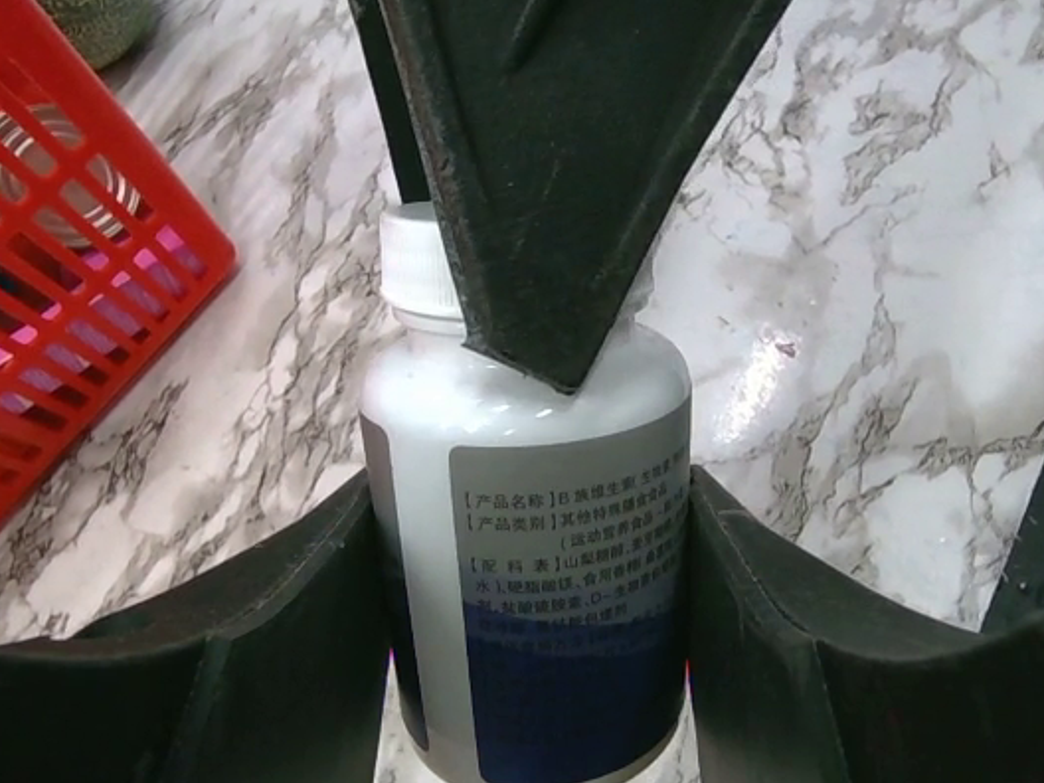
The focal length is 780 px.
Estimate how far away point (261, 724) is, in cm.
7.9
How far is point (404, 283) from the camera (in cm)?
10.3
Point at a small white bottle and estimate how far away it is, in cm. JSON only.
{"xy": [528, 503], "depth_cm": 9.9}
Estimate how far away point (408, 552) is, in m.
0.107
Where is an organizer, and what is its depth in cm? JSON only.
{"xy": [82, 256], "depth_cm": 35.2}
